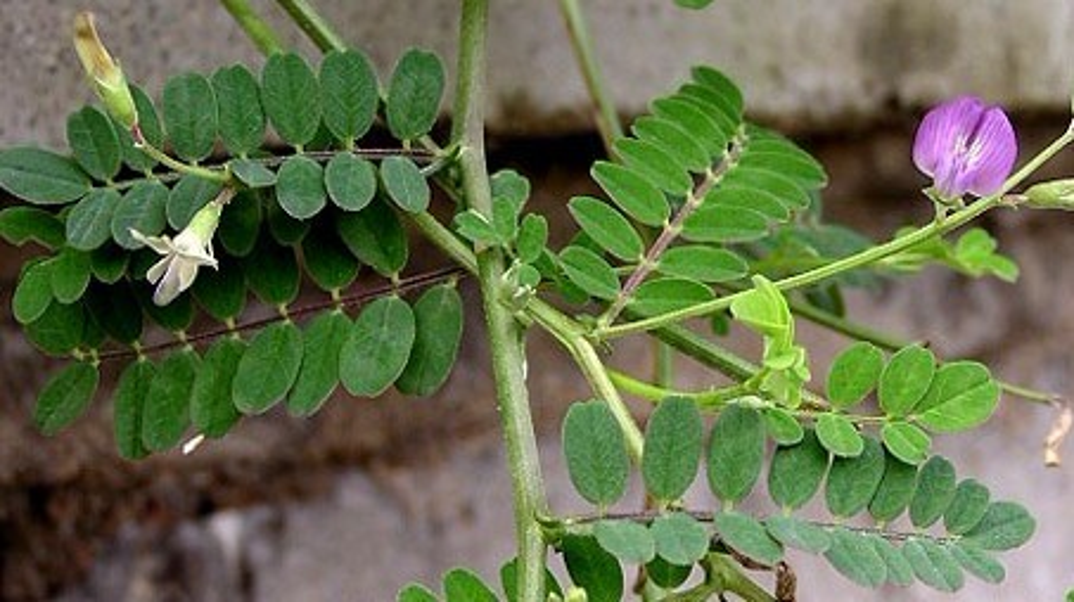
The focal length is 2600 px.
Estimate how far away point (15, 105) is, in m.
0.33
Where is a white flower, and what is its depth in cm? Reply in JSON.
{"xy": [181, 254], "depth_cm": 26.2}
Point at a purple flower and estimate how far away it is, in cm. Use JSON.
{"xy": [966, 148], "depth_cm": 26.4}
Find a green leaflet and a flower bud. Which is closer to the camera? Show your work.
Green leaflet: pixel (432, 342), depth ≈ 28.5 cm
Flower bud: pixel (103, 72), depth ≈ 25.9 cm
Depths: 25.9 < 28.5
Closer to the camera: flower bud
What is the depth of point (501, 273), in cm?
27.8
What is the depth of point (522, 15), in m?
0.38
